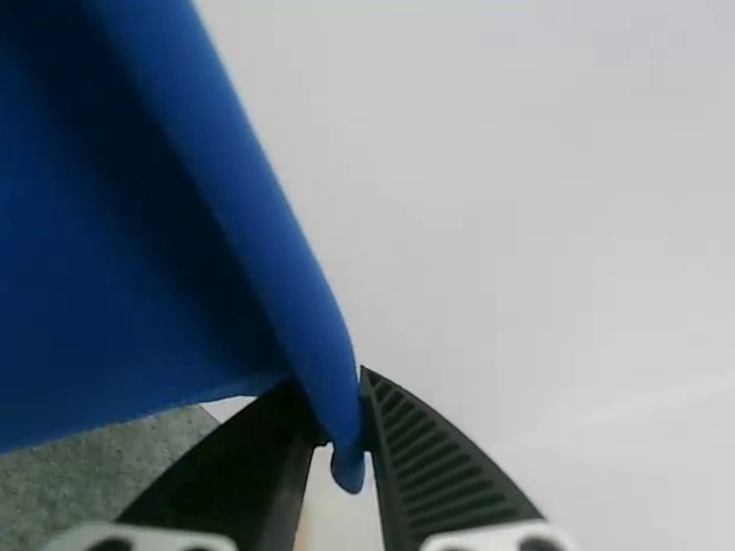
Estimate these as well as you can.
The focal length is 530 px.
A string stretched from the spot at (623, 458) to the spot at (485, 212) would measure 26.9 cm.
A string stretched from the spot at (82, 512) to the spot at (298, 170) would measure 28.7 cm.
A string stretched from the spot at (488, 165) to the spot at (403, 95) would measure 7.6 cm.
